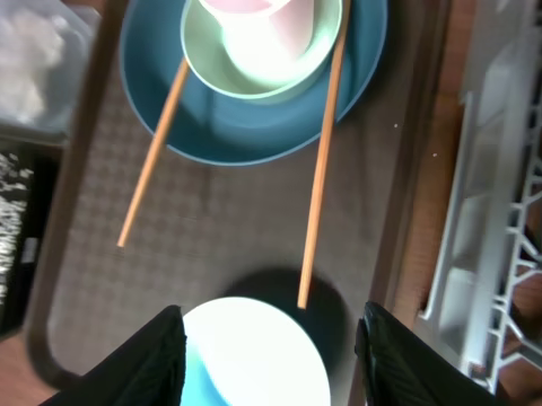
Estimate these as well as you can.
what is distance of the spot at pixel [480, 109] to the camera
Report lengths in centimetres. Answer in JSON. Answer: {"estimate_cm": 21.8}
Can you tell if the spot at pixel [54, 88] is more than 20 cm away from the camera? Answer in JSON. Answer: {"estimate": true}
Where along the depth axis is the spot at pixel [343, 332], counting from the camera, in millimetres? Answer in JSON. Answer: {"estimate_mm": 270}
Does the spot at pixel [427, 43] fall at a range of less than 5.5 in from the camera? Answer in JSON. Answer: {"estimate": false}
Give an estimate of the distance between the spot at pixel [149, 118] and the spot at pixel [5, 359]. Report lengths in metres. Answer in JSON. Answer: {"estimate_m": 0.271}
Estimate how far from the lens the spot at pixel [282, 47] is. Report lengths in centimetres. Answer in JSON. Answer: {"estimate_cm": 24.7}
